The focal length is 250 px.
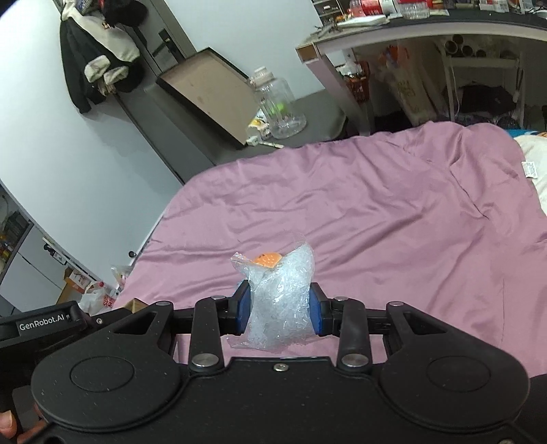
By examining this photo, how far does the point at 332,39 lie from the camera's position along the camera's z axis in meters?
0.384

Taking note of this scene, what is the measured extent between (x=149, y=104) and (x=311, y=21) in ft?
3.411

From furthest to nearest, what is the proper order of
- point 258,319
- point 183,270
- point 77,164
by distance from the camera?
1. point 77,164
2. point 183,270
3. point 258,319

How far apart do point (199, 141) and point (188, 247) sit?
423 mm

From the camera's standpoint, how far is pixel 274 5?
2.194 feet

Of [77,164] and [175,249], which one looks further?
[77,164]

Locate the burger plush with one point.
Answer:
(268, 260)

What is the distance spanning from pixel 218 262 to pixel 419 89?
72.6 centimetres

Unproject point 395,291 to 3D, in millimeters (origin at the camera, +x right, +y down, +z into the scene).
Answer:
(134, 78, 270)

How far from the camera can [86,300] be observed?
1.136 metres

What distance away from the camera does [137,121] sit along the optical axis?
138.3 centimetres

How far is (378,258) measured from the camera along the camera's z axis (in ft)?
1.015

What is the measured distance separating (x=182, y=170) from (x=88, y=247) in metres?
0.825

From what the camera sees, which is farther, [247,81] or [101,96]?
[101,96]

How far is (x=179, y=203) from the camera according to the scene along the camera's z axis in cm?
68.4

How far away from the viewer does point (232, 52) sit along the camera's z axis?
0.881 metres

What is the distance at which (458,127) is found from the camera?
35.5cm

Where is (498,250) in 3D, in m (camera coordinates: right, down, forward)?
(0.260, 0.031, 0.222)
